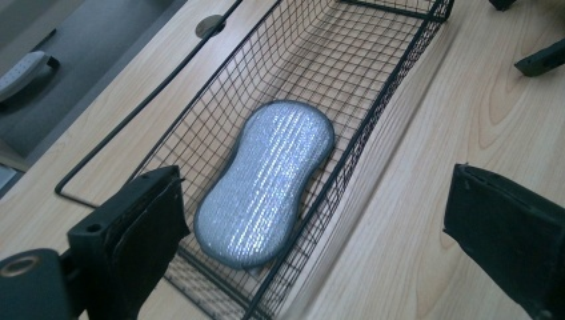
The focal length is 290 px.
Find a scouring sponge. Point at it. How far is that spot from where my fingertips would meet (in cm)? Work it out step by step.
Where the fingertips would meet: at (307, 179), depth ≈ 11.4 cm
Scouring sponge: at (267, 183), depth ≈ 26.7 cm
Forward = object depth - fingertip depth = 26.7 - 11.4 = 15.3 cm
Right of the fingertips ≈ -2.4 cm
Down from the fingertips ≈ 1.4 cm
Distance = √(forward² + right² + down²) = √(15.3² + (-2.4)² + 1.4²) = 15.6 cm
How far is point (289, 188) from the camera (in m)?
0.262
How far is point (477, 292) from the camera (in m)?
0.209
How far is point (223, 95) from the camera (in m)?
0.355
